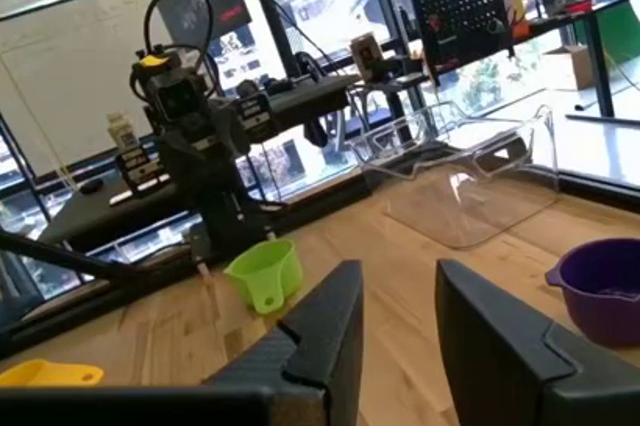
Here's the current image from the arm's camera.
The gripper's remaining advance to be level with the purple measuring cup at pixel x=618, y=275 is 22.6 cm.
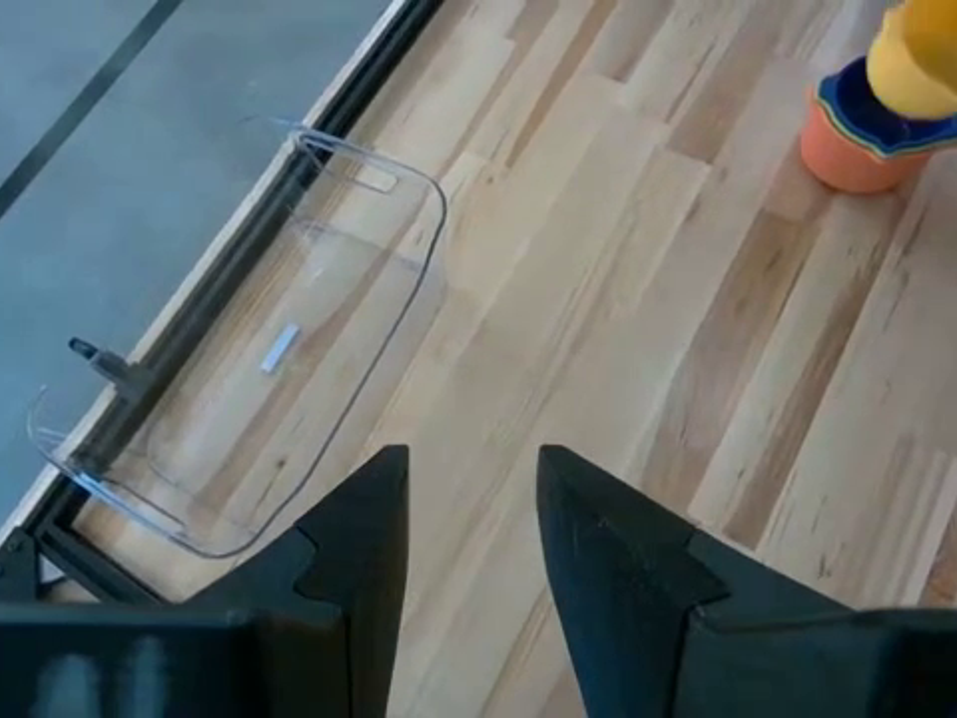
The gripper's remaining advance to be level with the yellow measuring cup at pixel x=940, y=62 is 30.7 cm.
